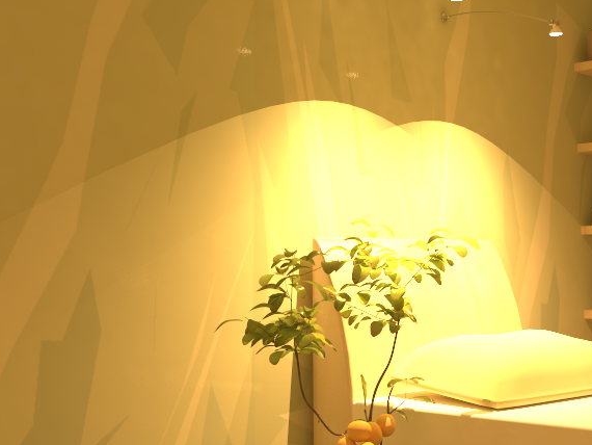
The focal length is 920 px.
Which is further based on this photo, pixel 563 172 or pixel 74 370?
pixel 563 172

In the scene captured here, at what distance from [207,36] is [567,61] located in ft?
7.33

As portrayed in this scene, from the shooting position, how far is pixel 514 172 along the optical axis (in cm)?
396

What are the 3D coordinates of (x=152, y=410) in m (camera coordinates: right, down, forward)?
(-0.39, 0.51, 2.61)

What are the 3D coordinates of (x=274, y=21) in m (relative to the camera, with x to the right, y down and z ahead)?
(-0.07, -0.65, 2.99)

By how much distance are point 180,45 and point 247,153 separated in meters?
0.40

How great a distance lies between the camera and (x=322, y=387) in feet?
9.70

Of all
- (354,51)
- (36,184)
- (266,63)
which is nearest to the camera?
(36,184)

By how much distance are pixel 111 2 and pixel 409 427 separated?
4.81ft

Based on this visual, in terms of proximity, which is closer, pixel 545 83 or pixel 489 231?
pixel 489 231

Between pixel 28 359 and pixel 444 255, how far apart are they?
1.15m

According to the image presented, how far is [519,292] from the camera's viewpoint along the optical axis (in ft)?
12.9

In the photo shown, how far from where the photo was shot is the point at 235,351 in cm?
282

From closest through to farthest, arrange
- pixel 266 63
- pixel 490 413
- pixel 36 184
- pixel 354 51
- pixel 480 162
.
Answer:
pixel 36 184 → pixel 490 413 → pixel 266 63 → pixel 354 51 → pixel 480 162

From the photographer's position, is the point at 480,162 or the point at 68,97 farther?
the point at 480,162

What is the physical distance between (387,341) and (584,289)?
1706 millimetres

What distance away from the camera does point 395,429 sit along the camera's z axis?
2.73 m

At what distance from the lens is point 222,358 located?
9.13 ft

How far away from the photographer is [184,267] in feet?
8.86

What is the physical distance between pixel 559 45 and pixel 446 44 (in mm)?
935

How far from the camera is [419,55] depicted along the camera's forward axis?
352cm

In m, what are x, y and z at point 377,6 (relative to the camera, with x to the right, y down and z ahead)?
(0.30, -0.80, 3.35)

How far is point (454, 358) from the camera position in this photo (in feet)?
9.29
